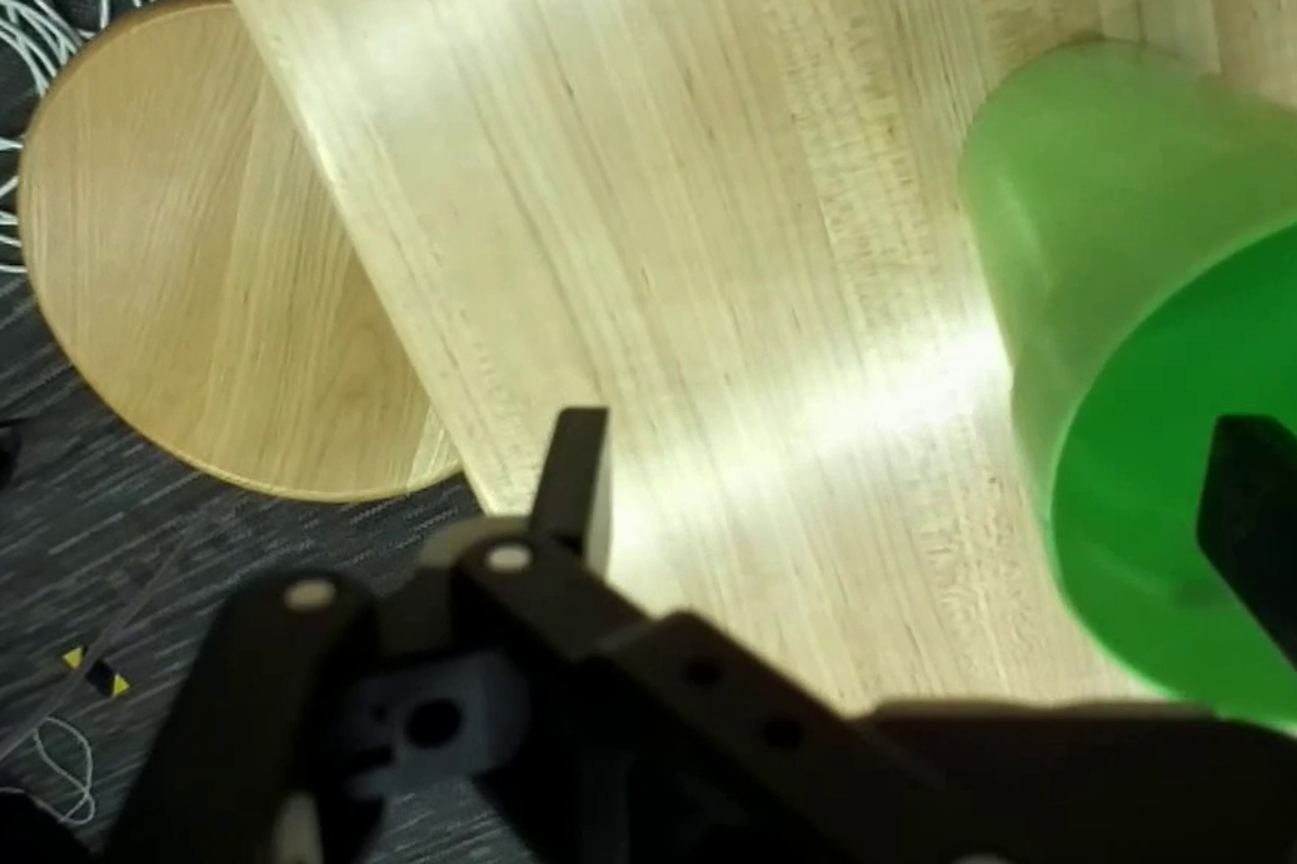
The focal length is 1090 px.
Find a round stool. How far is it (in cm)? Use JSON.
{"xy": [200, 283], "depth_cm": 66.9}
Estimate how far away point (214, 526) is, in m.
1.589
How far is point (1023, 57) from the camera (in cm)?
27.7
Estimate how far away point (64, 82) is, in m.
0.622
